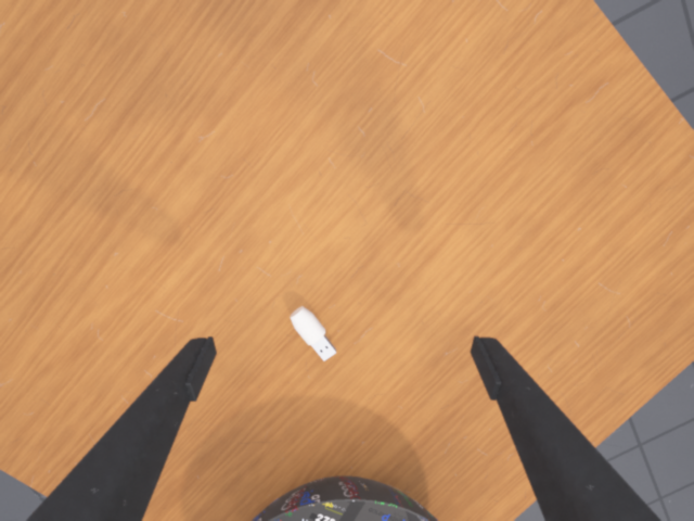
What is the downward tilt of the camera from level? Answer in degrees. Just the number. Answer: 78
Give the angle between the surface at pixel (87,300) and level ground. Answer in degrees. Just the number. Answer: 0
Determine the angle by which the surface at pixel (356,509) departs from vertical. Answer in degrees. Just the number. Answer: 90
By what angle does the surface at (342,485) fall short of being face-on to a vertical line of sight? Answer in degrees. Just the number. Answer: 64
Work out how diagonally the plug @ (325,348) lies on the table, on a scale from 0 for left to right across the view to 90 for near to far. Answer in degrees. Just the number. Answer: 54
